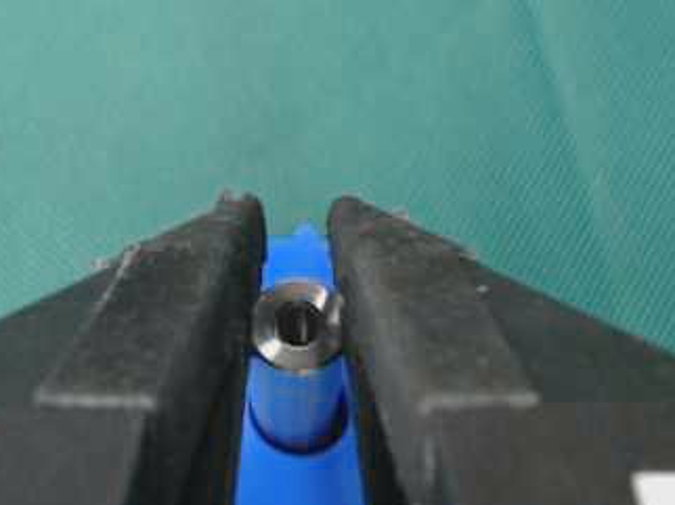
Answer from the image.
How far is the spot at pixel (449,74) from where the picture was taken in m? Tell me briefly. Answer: Roughly 0.261 metres.
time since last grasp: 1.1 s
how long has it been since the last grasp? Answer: 1.1 seconds
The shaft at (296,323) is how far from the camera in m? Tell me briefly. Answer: Somewhere near 0.155 metres.
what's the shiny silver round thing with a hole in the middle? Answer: it looks like a metal ring or hollow metal cylinder seen from its end.
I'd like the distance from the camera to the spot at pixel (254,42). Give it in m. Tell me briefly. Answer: Looks like 0.259 metres.
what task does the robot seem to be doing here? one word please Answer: insertion
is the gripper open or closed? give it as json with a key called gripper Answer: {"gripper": "closed"}
